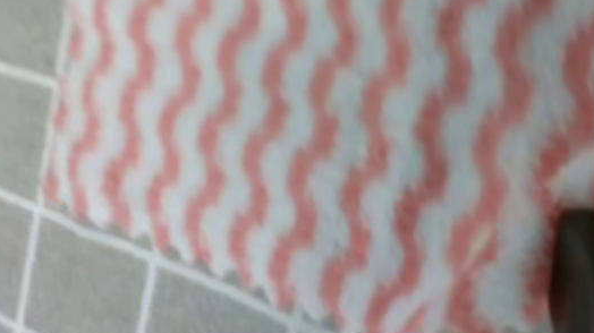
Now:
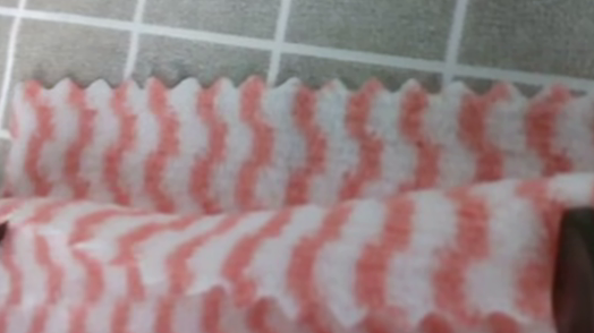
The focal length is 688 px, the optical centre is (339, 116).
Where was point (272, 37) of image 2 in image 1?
out of view
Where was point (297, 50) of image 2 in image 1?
out of view
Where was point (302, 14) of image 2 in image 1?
out of view
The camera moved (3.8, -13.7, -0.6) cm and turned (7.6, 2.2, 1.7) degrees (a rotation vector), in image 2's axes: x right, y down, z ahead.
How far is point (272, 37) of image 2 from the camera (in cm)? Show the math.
Match in image 1: out of view, so can't triangulate
Depth ≈ 18.0 cm
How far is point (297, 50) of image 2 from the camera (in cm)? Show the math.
Match in image 1: out of view, so can't triangulate
Depth ≈ 17.7 cm
